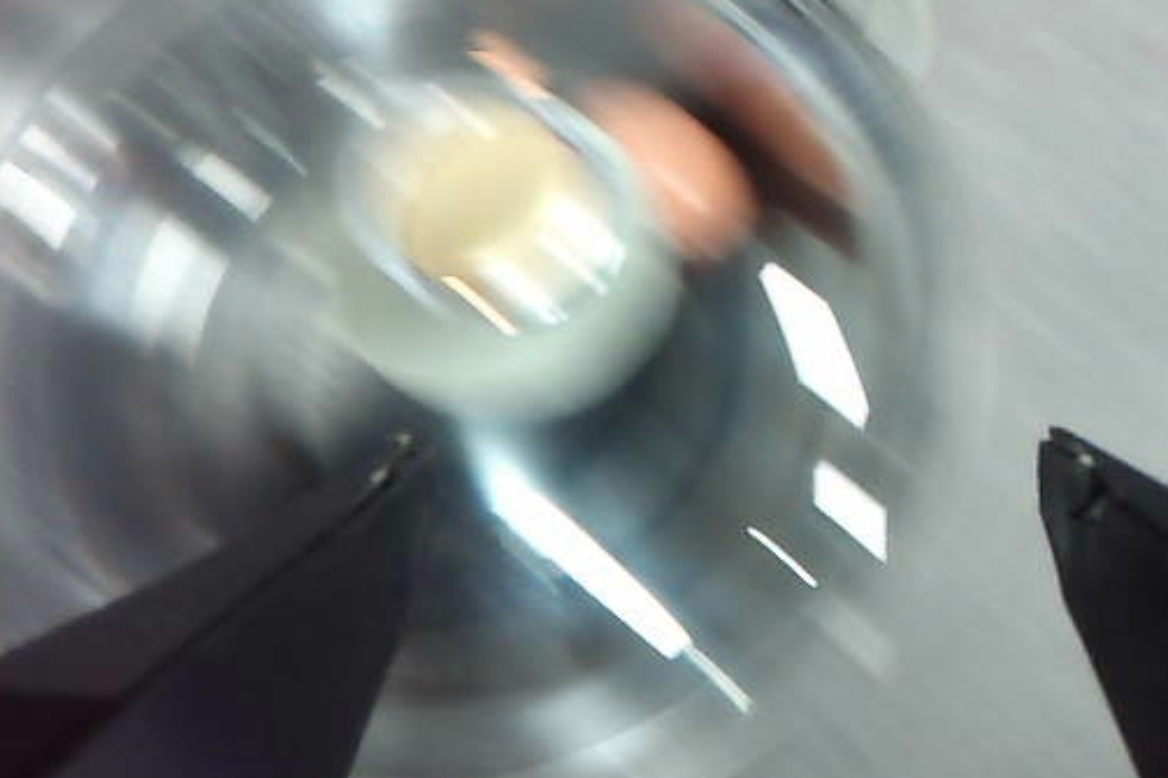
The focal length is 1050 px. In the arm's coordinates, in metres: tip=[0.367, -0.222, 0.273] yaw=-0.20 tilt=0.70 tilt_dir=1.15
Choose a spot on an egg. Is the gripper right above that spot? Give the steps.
Egg: pixel (676, 163)
Going straight down, the gripper lands at: (606, 561)
Offset right in the image ~ 0.011 m
Offset up in the image ~ 0.111 m
Image right, in the arm's axes = (cos(yaw), sin(yaw)) = (cos(-0.20), sin(-0.20)) = (0.980, -0.199)
Image up, in the arm's axes = (-sin(yaw), cos(yaw)) = (0.199, 0.980)
Move = offset right * image right + offset up * image up = 0.011 * (0.980, -0.199) + 0.111 * (0.199, 0.980) = (0.033, 0.107) m
New position = tip + move = (0.367, -0.222) + (0.033, 0.107) = (0.400, -0.115) m
Length of the move = sqrt(0.033**2 + 0.107**2) = 0.112 m
Lined up (within 0.02 m)? 0.112 >= 0.02, so no
